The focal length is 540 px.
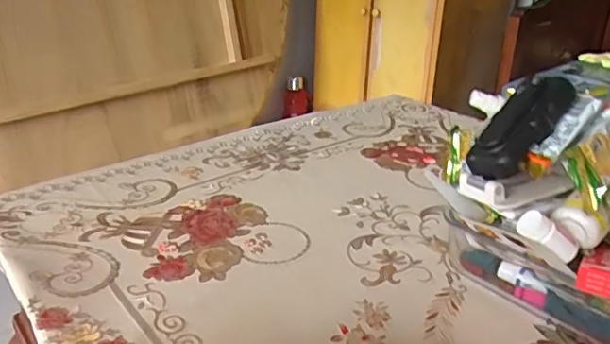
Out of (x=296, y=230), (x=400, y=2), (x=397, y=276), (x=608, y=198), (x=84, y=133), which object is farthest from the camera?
(x=400, y=2)

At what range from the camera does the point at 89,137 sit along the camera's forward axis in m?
1.509

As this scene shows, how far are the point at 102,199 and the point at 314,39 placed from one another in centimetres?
146.2

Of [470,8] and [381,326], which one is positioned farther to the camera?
[470,8]

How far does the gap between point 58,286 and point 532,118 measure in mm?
459

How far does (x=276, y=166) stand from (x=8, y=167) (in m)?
0.946

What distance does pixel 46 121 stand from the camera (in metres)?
1.412

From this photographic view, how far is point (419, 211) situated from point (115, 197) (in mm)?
382

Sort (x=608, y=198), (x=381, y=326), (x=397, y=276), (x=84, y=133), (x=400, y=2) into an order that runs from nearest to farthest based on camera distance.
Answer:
1. (x=608, y=198)
2. (x=381, y=326)
3. (x=397, y=276)
4. (x=84, y=133)
5. (x=400, y=2)

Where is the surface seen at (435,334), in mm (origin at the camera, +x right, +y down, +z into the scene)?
(114, 142, 472)

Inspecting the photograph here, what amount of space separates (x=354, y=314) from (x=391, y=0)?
1477mm

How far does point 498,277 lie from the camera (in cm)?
50.5

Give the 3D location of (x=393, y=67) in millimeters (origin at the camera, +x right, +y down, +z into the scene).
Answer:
(291, -344, 1783)

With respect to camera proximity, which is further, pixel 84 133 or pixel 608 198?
pixel 84 133

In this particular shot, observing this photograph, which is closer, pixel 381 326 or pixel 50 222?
pixel 381 326

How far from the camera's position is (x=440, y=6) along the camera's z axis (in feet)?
5.507

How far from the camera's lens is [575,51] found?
5.512 ft

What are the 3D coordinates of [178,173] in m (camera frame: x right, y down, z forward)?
(-0.176, 0.002, 0.756)

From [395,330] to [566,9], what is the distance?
4.744 ft

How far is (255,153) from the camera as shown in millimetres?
820

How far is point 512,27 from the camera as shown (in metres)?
1.451

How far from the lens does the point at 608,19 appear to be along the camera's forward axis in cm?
176.9

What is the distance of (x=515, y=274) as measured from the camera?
19.46 inches
